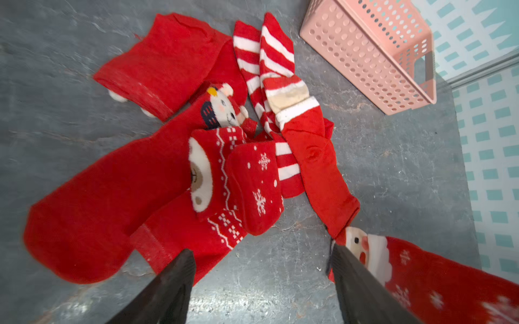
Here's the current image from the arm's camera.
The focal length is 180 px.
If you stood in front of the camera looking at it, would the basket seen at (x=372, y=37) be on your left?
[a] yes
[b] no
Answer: a
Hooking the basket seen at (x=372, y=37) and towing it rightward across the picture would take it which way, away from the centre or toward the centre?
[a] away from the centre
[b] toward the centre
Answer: a
